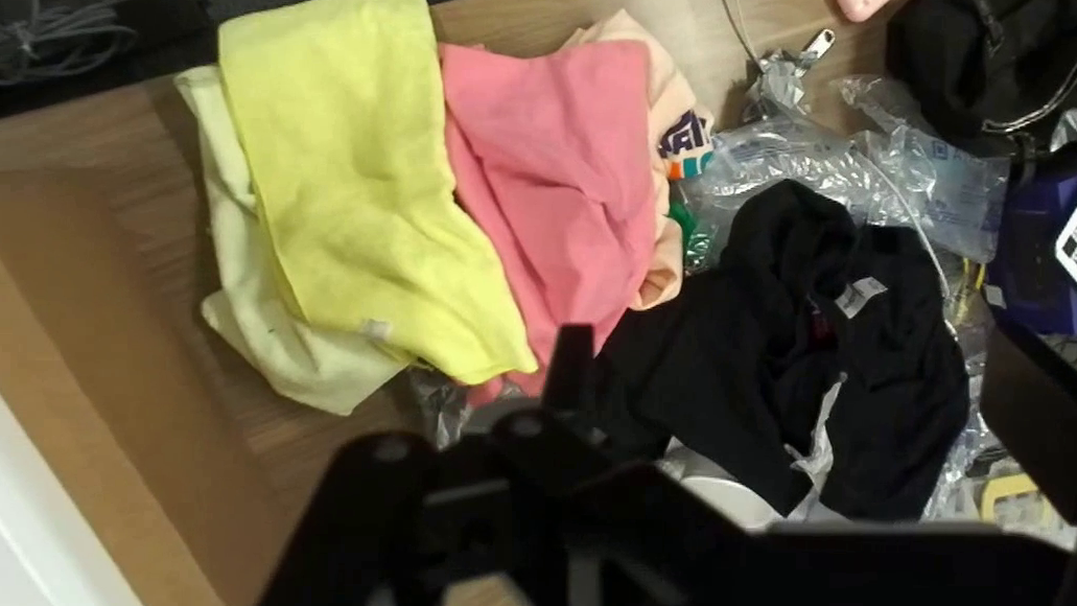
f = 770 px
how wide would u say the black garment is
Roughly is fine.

Roughly 250 mm.

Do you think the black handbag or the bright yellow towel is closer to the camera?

I'd say the bright yellow towel.

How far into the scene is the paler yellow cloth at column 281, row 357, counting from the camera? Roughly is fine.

It's roughly 561 mm from the lens.

